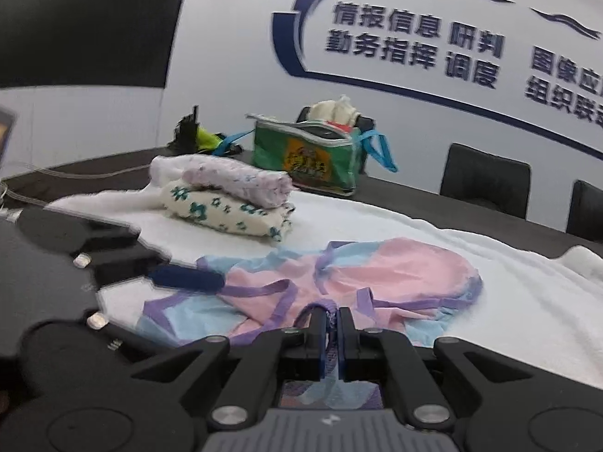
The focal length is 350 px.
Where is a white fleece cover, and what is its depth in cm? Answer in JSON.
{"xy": [582, 321], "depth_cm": 39.7}
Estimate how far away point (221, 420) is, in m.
0.06
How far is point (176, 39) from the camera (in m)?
2.31
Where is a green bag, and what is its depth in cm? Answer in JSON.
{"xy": [321, 156], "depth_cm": 81.5}
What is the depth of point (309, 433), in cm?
5.3
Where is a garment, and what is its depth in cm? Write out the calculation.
Position in the image: (267, 190)
Edges: (233, 196), (243, 162)
Apparent size = √((243 − 233)² + (196 − 162)²) = 35 px
True size ≈ 5.1 cm
Depth = focal length × true size / apparent size = 350 × 5.1 / 35 = 51.0 cm
